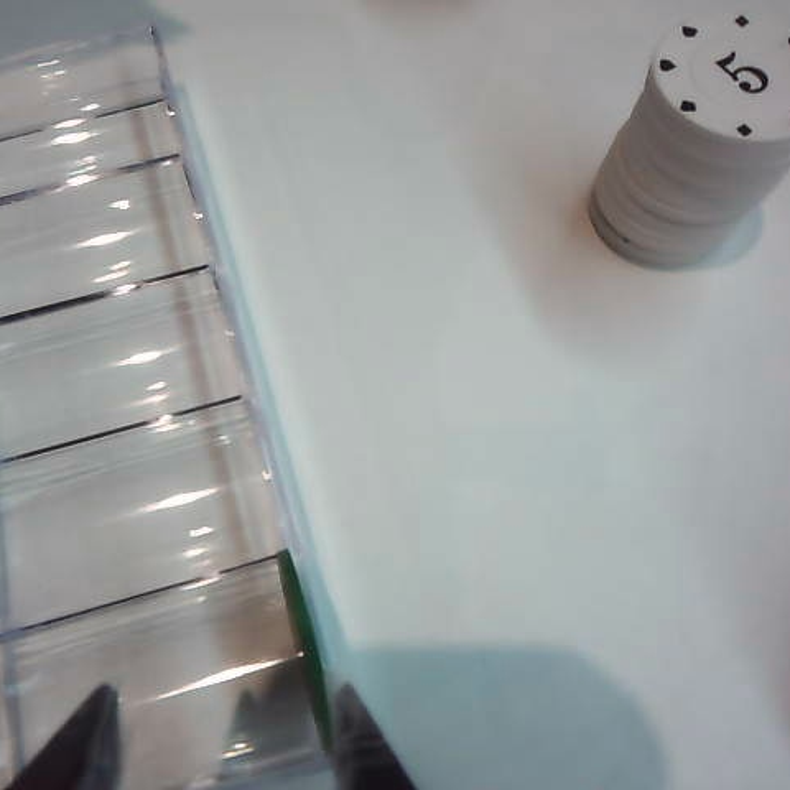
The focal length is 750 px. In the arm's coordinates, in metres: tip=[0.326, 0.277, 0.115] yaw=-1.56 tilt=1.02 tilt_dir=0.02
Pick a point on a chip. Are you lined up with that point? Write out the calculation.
Chip: at (305, 647)
Spot straight below the gripper: (265, 721)
Offset right in the picture ~ 0.008 m
Offset up in the picture ~ 0.013 m
Picture right, in the arm's axes = (cos(yaw), sin(yaw)) = (cos(-1.56), sin(-1.56)) = (0.011, -1.000)
Picture up, in the arm's axes = (-sin(yaw), cos(yaw)) = (1.000, 0.011)
Move = offset right * picture right + offset up * picture up = 0.008 * (0.011, -1.000) + 0.013 * (1.000, 0.011) = (0.013, -0.008) m
Goal = tip + move = (0.326, 0.277) + (0.013, -0.008) = (0.339, 0.269) m
Distance to move = sqrt(0.013**2 + (-0.008)**2) = 0.015 m
Lined up (within 0.02 m)? 0.015 < 0.02, so yes
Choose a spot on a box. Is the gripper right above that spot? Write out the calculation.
Box: at (76, 339)
Spot straight below the gripper: (265, 721)
Offset right in the picture ~ -0.057 m
Offset up in the picture ~ 0.097 m
Picture right, in the arm's axes = (cos(yaw), sin(yaw)) = (cos(-1.56), sin(-1.56)) = (0.011, -1.000)
Picture up, in the arm's axes = (-sin(yaw), cos(yaw)) = (1.000, 0.011)
Move = offset right * picture right + offset up * picture up = -0.057 * (0.011, -1.000) + 0.097 * (1.000, 0.011) = (0.096, 0.058) m
Goal = tip + move = (0.326, 0.277) + (0.096, 0.058) = (0.422, 0.335) m
Distance to move = sqrt(0.096**2 + 0.058**2) = 0.112 m
Lined up (within 0.02 m)? 0.112 >= 0.02, so no
